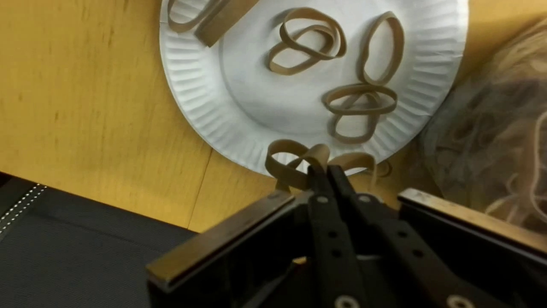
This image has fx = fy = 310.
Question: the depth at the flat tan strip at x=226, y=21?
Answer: 23.4 cm.

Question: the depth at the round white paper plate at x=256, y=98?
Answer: 27.6 cm.

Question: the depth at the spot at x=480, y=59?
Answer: 23.8 cm.

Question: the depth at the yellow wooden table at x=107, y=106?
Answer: 30.1 cm.

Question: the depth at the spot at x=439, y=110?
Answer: 24.6 cm.

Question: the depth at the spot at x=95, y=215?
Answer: 39.6 cm.

